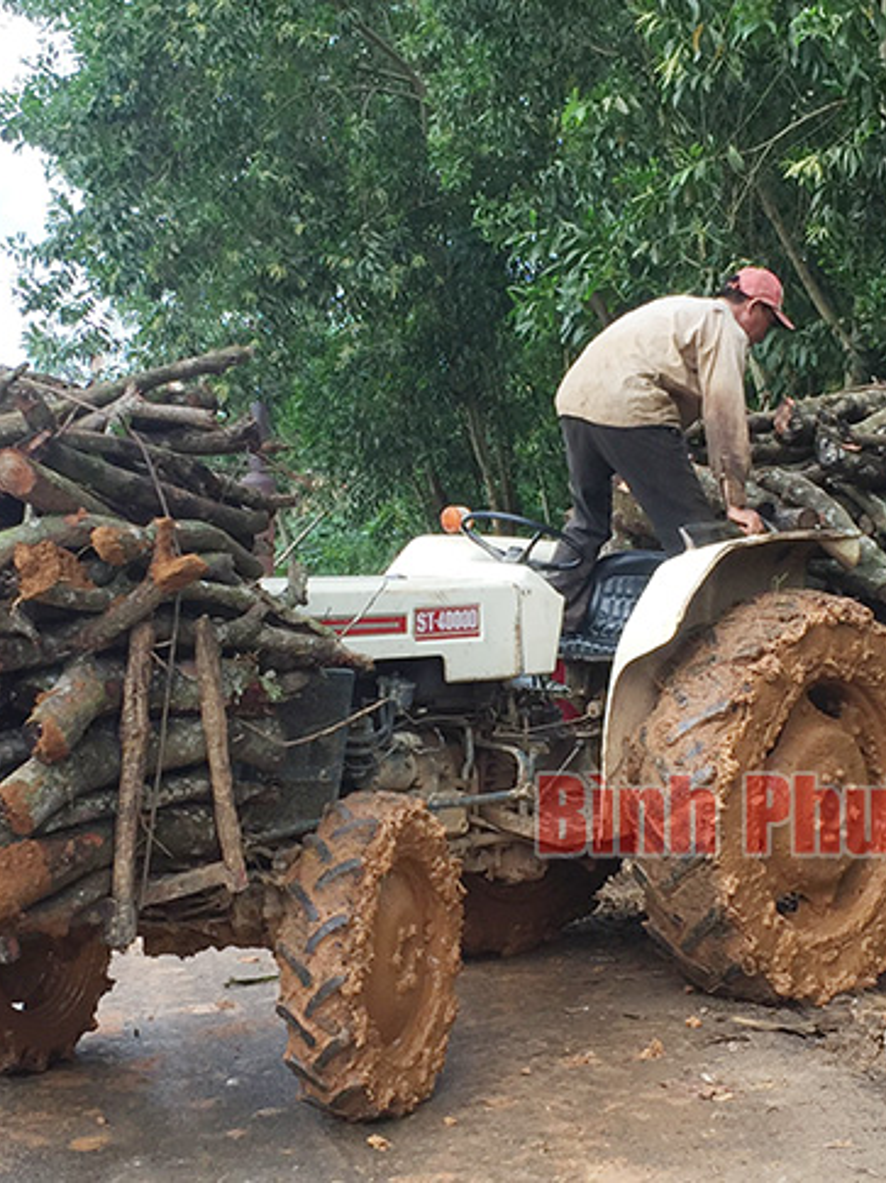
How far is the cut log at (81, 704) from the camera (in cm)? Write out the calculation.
Edges: (32, 749), (122, 664)
Physical size: about 34.2 cm
Apparent size = sqrt((122 - 32)^2 + (749 - 664)^2) = 124 px
Focal length: about 1730 px
Depth = focal length * physical size / apparent size = 1730 * 34.2 / 124 = 477.1 cm
